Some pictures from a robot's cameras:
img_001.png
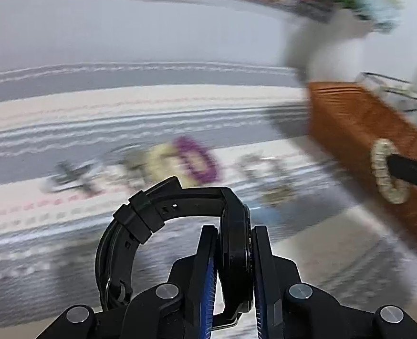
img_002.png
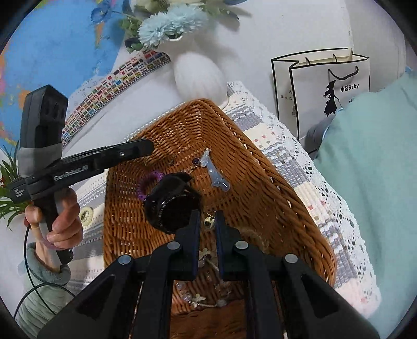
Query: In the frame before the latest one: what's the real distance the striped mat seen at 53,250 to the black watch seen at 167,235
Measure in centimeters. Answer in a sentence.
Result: The estimated distance from the black watch seen at 167,235 to the striped mat seen at 53,250 is 9.1cm.
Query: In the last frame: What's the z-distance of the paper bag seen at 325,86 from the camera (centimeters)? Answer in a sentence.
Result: The camera sees the paper bag seen at 325,86 at a depth of 26.9cm.
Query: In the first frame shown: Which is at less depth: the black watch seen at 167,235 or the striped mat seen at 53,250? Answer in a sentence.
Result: Of the black watch seen at 167,235 and the striped mat seen at 53,250, the one in front from the camera's view is the striped mat.
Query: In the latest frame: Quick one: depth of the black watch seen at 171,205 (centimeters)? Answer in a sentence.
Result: The distance from the camera to the black watch seen at 171,205 is 14.4cm.
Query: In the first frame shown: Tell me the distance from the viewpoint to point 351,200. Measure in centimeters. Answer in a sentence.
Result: From the look of it, point 351,200 is 31.4cm from the camera.
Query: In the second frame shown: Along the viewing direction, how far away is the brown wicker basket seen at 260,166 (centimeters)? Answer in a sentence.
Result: Looking through the camera, the brown wicker basket seen at 260,166 is about 12.4cm away.
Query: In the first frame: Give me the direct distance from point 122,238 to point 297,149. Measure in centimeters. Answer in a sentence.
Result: A straight line from point 122,238 to point 297,149 would be 28.2cm long.
